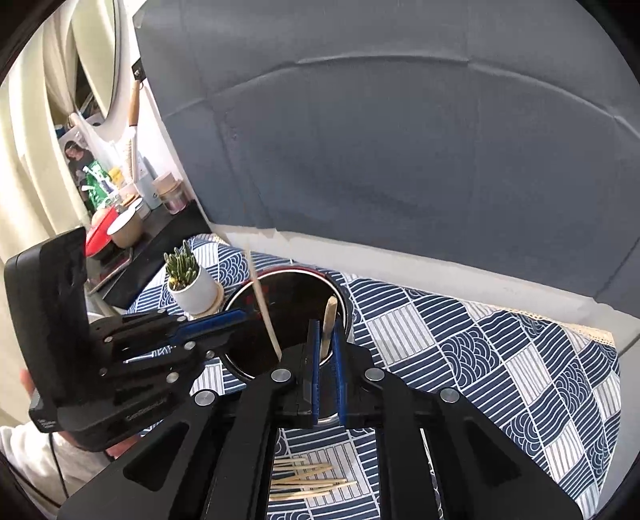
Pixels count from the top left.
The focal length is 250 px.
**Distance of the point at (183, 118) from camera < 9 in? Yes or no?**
no

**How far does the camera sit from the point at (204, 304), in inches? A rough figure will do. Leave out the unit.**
15

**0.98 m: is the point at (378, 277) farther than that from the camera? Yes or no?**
no

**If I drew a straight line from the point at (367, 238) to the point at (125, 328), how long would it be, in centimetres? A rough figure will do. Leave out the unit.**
37

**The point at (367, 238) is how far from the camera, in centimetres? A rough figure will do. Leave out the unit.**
42

